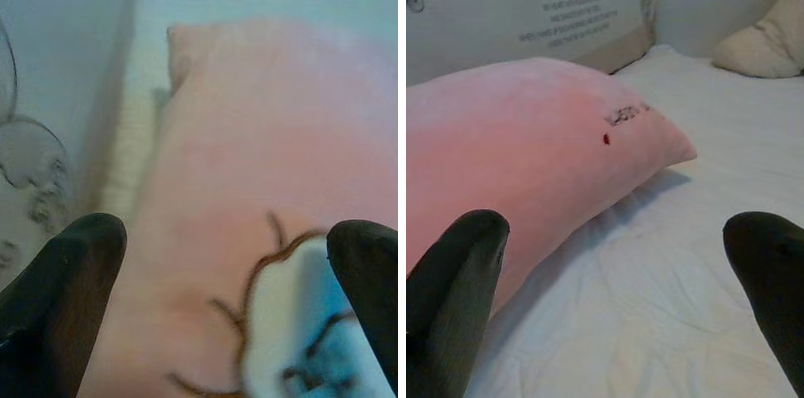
Depth estimate for the pillow seen at (491, 157), please. Answer in centimeters.
=> 25.1
Which one is more distant from the lens: the spot at pixel (597, 149) or the spot at pixel (597, 330)?
=> spot at pixel (597, 149)
Estimate the distance between the camera and the spot at pixel (744, 171). Answer in centimeters.
=> 49.8
What's the camera's distance to the spot at pixel (414, 178)? Answer in centimeters.
=> 22.2
How far into the scene is the spot at pixel (610, 307), counting from the camera? Answer in centimeters.
=> 28.5
distance from camera to the spot at pixel (696, 340)? Answer in centimeters.
=> 26.5
